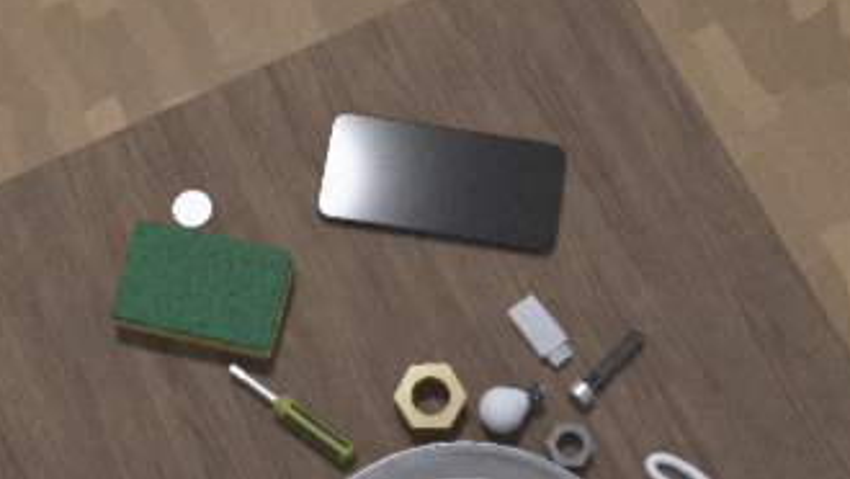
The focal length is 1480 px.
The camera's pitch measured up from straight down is 18°.
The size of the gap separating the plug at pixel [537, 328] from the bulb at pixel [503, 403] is 1.7 cm.
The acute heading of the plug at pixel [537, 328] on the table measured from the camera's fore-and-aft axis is 41°.
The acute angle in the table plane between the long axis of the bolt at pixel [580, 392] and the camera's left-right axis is 45°.
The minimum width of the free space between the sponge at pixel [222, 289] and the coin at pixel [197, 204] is 0.8 cm.
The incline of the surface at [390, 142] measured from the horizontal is 0°.
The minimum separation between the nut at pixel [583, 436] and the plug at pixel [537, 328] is 3.7 cm.
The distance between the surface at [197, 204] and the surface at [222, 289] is 7.2 cm.
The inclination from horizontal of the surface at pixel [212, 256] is 0°.
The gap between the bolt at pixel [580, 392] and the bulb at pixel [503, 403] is 1.5 cm.
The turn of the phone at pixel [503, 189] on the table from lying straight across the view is 9°.
